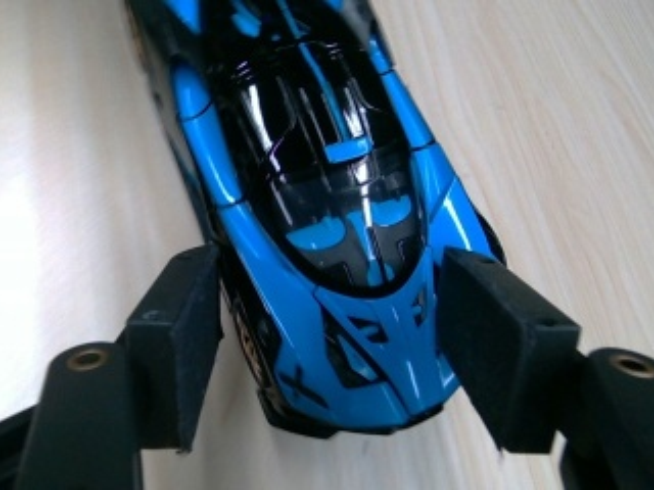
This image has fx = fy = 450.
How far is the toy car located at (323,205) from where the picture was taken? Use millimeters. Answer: Approx. 86 millimeters
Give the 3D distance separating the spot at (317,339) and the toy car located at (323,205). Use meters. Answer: Approx. 0.026 meters
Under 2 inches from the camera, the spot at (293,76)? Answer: No
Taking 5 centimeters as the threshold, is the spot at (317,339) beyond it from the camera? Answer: Yes
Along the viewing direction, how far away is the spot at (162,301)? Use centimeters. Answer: Approx. 6.7 centimeters
